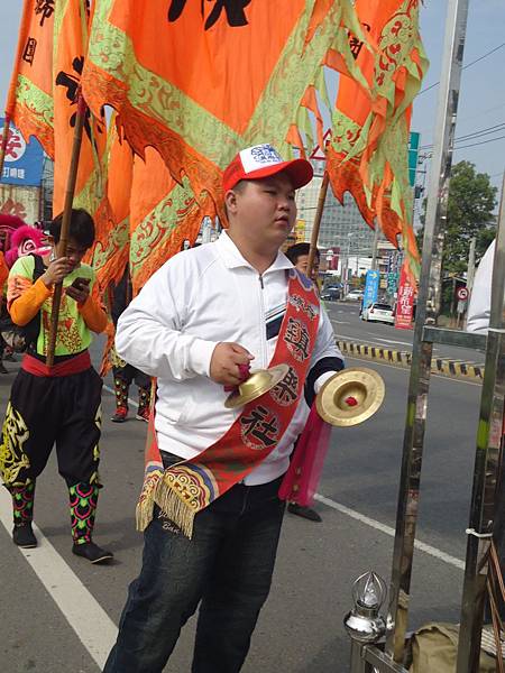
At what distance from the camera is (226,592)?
7.10 ft

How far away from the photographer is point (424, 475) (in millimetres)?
5719

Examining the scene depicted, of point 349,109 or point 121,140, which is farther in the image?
point 121,140

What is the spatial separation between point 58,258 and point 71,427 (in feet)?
2.80

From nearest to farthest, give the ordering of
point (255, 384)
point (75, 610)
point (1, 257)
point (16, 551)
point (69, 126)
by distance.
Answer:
point (255, 384) → point (75, 610) → point (16, 551) → point (69, 126) → point (1, 257)

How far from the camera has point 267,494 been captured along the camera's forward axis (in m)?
2.10

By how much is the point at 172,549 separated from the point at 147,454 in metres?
0.30

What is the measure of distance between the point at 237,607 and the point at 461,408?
7122mm

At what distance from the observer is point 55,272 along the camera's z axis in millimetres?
3420

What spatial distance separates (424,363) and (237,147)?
2573 millimetres

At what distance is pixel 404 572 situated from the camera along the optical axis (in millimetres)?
1831

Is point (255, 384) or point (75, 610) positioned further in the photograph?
point (75, 610)

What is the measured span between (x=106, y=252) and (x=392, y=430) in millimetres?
3390

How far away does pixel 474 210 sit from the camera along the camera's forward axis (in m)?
2.19

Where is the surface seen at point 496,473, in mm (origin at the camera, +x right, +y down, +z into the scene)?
(522, 294, 1577)

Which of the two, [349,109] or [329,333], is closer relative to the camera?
[329,333]

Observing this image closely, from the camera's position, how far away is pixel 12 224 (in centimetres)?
782

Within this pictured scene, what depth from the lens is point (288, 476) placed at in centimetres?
210

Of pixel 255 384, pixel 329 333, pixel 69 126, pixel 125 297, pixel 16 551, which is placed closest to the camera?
pixel 255 384

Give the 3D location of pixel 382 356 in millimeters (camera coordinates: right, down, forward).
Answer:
(2396, 363, 13633)

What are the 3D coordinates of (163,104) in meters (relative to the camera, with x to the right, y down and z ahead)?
(-0.46, -1.20, 3.83)

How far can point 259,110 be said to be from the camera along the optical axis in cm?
404

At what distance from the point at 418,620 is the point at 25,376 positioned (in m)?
2.17
